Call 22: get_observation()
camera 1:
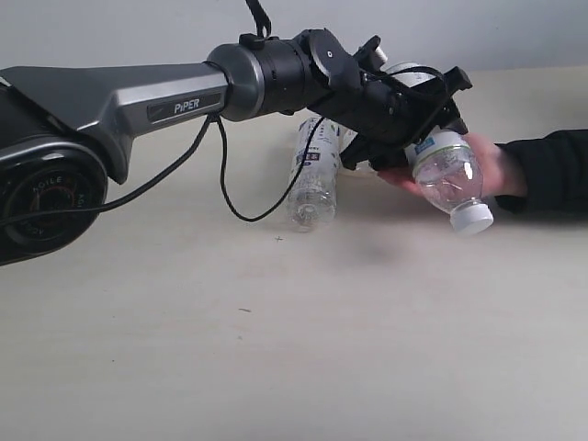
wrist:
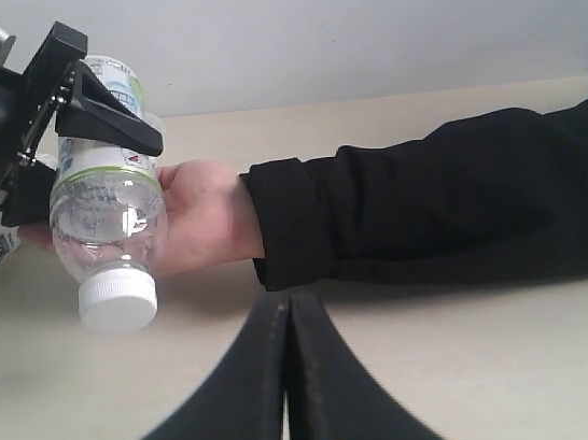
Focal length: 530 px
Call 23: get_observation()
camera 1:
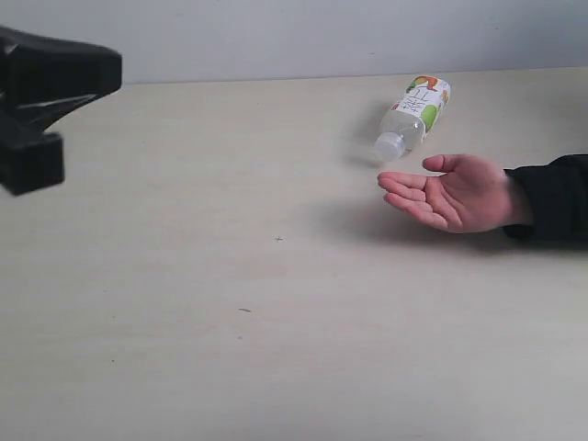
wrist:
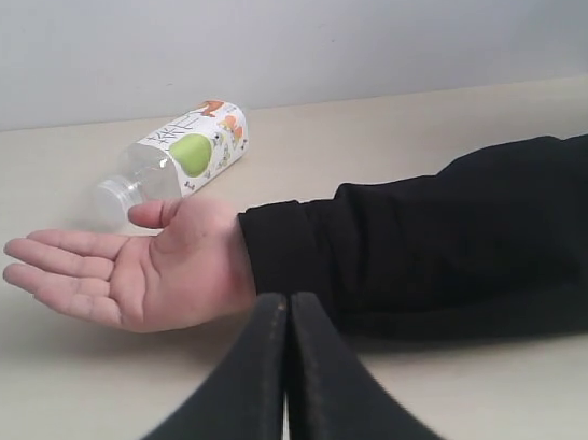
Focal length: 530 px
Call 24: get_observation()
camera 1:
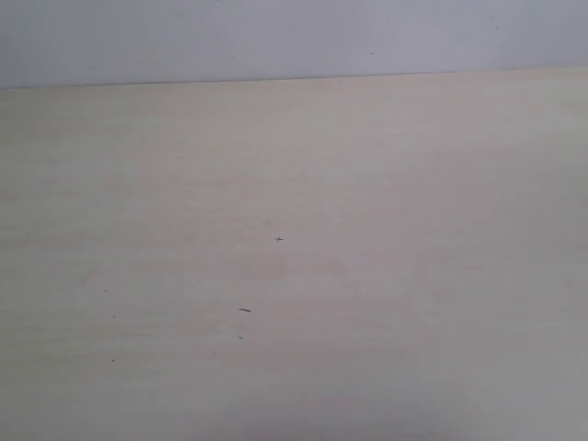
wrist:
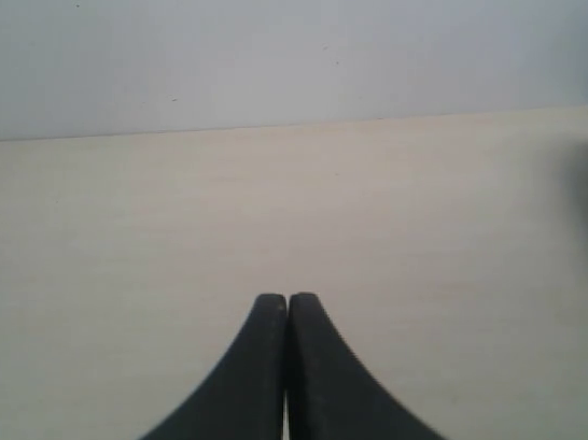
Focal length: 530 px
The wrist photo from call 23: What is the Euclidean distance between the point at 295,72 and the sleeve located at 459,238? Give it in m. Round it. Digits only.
0.41
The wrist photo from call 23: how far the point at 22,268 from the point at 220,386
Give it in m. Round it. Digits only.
0.28
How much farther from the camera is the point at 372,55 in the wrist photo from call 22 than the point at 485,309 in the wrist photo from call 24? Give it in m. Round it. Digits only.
0.24
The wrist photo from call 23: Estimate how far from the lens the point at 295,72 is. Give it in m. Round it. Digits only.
0.64
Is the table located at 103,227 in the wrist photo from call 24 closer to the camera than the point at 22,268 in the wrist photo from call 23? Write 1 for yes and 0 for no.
0
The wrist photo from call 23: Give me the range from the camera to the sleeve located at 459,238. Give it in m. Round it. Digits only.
0.29
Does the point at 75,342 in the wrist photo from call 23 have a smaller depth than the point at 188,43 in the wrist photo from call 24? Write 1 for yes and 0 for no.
1
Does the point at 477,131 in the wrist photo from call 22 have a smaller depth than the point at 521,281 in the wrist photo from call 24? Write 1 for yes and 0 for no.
1
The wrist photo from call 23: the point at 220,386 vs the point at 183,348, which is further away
point at 183,348
